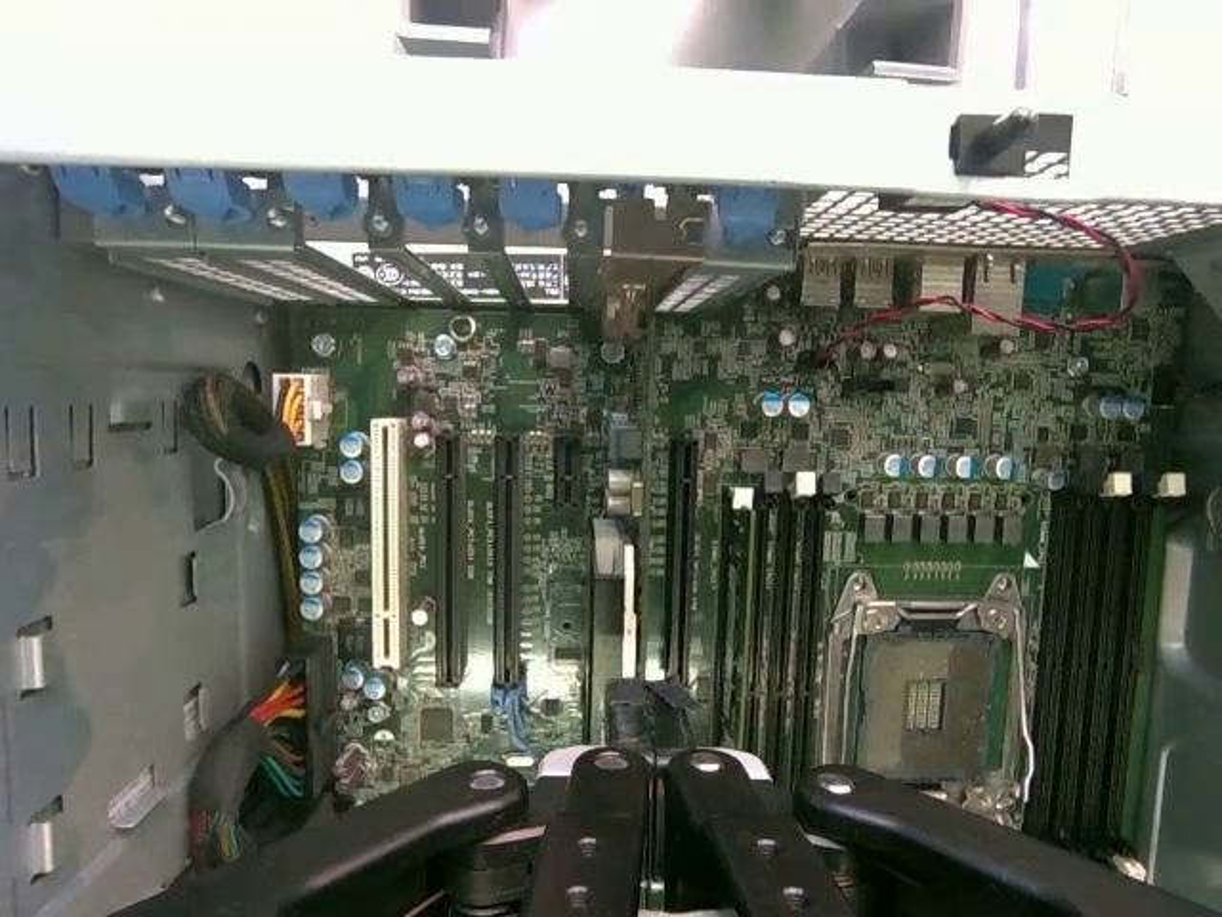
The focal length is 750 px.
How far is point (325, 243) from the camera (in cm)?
15.5
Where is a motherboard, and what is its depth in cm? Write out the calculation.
Position in the image: (753, 505)
Edge pixels: (302, 522), (1151, 546)
Apparent size = sqrt((1151 - 302)^2 + (546 - 522)^2) = 849 px
True size: about 30.9 cm
Depth = focal length * true size / apparent size = 750 * 30.9 / 849 = 27.3 cm
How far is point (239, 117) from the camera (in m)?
0.109
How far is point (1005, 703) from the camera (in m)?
0.283
